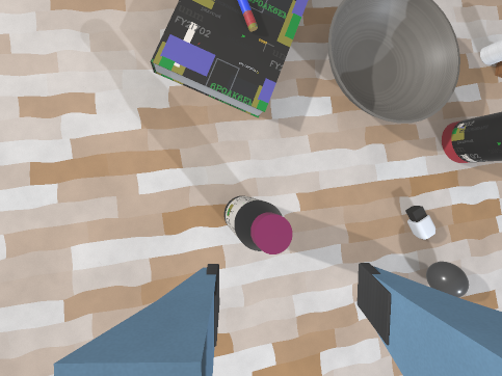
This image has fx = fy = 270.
Query: distance left right from fingers to the ball at pixel x=447, y=279 in cm? Number only. Positive means right.
Result: 23.4
Query: To grab the book, do I steer left or right?
Result: left
Query: left or right for the bowl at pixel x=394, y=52
Result: right
Query: What's the remaining forward stroke to the battery in cm? Number only.
Result: 20.2
Query: Tool tip moves 40 centimeters along its heading. Still short of the bowl afterwards? True or false?
Result: false
Query: Which way should you move, and how far in each direction, so you point directly at the battery in cm? Number only. Positive means right and down.
Result: [-0.9, -20.7]
Query: Left or right: where is the plug relative to the jaws?
Result: right
